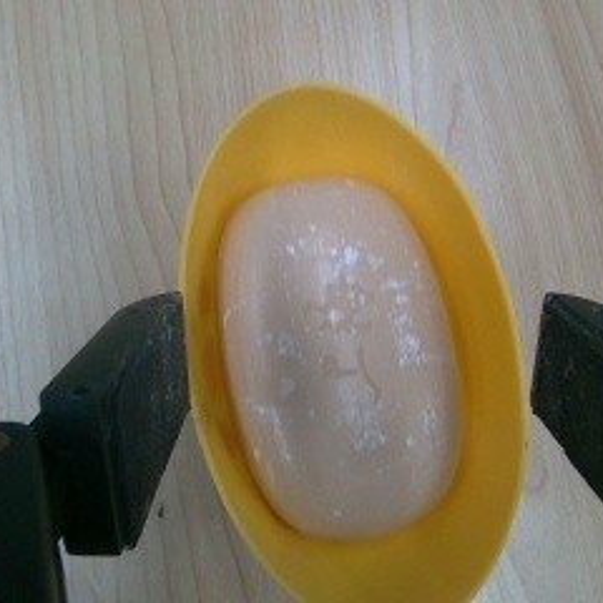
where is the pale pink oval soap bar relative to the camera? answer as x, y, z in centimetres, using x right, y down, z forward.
0.5, 1.2, 12.6

